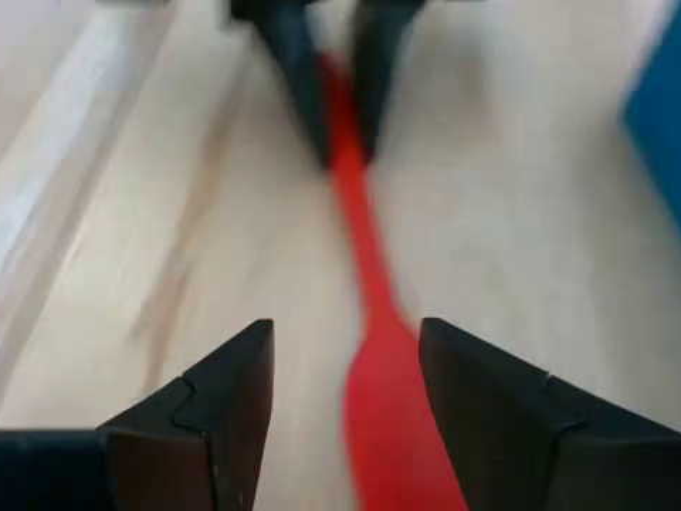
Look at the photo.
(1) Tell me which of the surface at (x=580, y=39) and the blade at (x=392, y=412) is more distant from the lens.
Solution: surface at (x=580, y=39)
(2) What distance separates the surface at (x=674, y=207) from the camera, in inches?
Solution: 7.0
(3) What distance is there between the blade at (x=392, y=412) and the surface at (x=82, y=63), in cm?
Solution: 21.6
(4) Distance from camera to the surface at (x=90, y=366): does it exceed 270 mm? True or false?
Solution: False
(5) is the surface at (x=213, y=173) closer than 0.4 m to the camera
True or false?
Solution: True
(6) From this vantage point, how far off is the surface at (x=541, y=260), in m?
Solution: 0.167
